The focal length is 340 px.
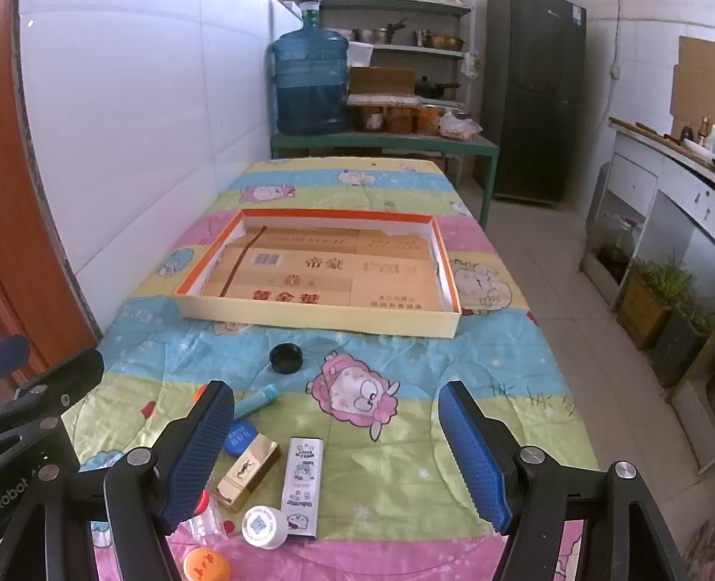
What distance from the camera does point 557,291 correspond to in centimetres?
132.0

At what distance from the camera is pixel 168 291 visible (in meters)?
0.390

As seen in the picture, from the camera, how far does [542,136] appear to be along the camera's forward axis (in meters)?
1.837

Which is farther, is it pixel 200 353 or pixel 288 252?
pixel 288 252

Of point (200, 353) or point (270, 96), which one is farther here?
point (270, 96)

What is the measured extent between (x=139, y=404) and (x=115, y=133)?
329mm

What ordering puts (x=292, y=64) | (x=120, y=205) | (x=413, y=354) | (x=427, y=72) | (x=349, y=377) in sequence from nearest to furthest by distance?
(x=349, y=377) < (x=413, y=354) < (x=120, y=205) < (x=292, y=64) < (x=427, y=72)

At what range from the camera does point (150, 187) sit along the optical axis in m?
0.427

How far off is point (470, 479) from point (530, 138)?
2312mm

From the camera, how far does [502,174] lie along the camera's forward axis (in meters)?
2.016

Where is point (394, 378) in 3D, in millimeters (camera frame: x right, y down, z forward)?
(33, 78, 300)

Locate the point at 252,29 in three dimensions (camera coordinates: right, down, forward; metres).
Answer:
(-0.293, -0.760, 0.754)

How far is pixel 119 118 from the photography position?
0.323 metres

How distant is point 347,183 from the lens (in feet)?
2.327

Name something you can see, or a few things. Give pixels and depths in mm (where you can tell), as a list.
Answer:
- shallow cardboard tray [317,317]: 334 mm
- black cap [287,358]: 304 mm
- counter [708,203]
- gold box [249,469]: 207 mm
- white flat box [303,476]: 212 mm
- fridge [535,91]: 1659 mm

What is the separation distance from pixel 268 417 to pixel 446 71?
2.498 metres

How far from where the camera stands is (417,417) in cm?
26.7

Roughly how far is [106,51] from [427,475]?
0.558 meters
